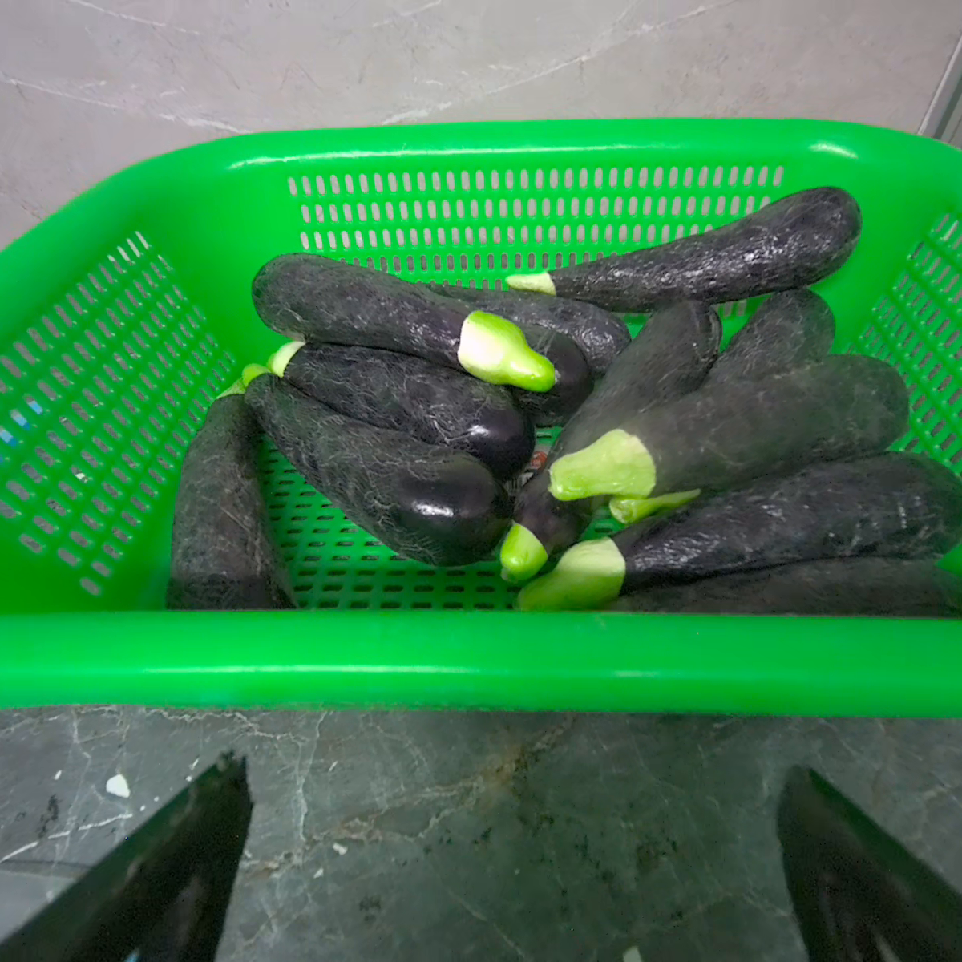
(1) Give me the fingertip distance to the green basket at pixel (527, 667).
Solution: approx 2.3 cm
